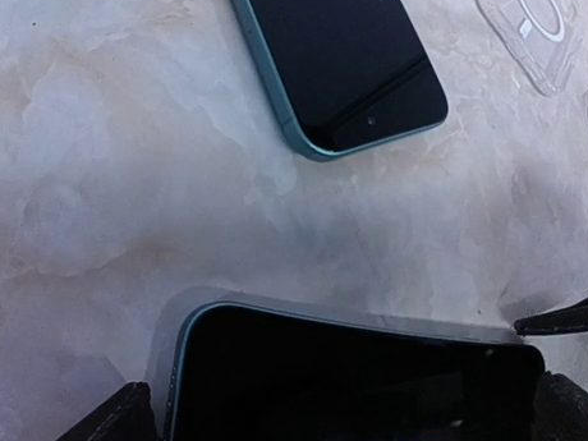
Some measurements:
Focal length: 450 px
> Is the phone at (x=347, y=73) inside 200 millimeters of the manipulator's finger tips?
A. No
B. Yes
B
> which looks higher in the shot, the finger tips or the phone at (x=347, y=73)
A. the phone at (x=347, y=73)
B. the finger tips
A
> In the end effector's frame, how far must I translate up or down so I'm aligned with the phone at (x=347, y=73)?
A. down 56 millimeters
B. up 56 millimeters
B
